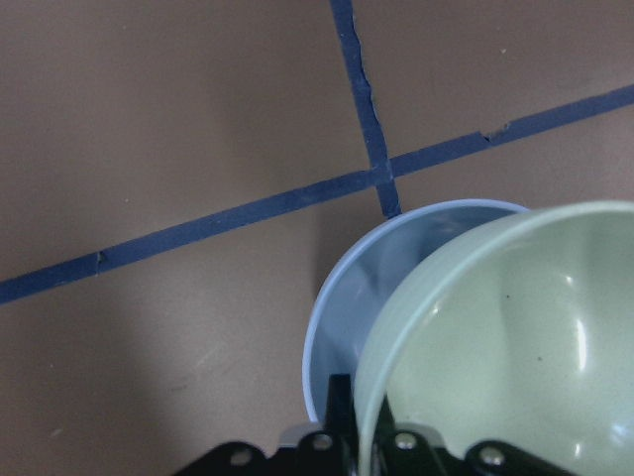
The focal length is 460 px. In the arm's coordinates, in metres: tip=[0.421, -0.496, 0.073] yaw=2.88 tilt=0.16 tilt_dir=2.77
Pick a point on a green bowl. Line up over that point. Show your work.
Green bowl: pixel (502, 341)
Going straight down, the gripper lands at: (331, 358)
Error right in the image ~ 0.068 m
Error up in the image ~ 0.010 m
Image right, in the arm's axes = (cos(yaw), sin(yaw)) = (cos(2.88), sin(2.88)) = (-0.966, 0.259)
Image up, in the arm's axes = (-sin(yaw), cos(yaw)) = (-0.259, -0.966)
Move = error right * image right + error up * image up = 0.068 * (-0.966, 0.259) + 0.010 * (-0.259, -0.966) = (-0.068, 0.008) m
New position = tip + move = (0.421, -0.496) + (-0.068, 0.008) = (0.353, -0.488) m
Distance to move = sqrt((-0.068)**2 + 0.008**2) = 0.068 m
Lined up to begin with (within 0.02 m)? 0.068 >= 0.02, so no
